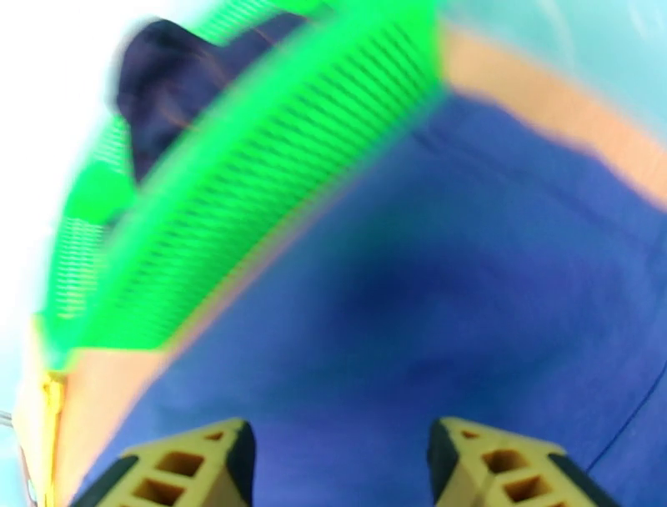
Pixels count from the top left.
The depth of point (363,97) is 16 cm.
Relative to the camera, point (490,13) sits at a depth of 25 cm.
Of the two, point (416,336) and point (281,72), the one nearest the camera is point (281,72).
